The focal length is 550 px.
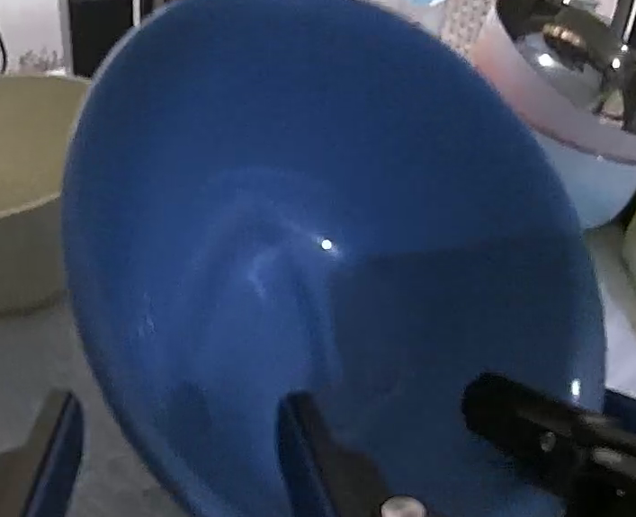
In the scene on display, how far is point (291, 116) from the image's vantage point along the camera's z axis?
183 millimetres

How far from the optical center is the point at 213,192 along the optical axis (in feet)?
0.564

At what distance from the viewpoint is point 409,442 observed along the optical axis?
16.8 centimetres

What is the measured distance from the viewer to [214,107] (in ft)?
0.532

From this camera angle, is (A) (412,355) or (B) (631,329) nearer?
(A) (412,355)

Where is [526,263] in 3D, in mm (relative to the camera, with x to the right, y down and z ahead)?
(76, 2, 190)

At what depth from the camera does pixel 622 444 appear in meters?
0.109

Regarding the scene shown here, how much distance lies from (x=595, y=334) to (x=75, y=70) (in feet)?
0.930

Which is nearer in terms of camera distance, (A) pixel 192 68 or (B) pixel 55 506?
(B) pixel 55 506

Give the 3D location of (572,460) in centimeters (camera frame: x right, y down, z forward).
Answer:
(6.4, 4.6, 11.7)

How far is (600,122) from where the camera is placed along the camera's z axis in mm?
235

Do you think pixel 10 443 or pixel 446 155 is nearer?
pixel 10 443

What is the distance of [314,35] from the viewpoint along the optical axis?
173mm

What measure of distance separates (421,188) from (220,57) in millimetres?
86

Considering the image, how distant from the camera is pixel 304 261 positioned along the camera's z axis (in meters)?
0.193

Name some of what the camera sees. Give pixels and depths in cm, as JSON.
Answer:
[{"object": "large blue bowl", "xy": [321, 248], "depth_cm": 19.8}]

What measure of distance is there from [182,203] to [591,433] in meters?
0.129

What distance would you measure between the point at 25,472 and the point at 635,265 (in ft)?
1.057
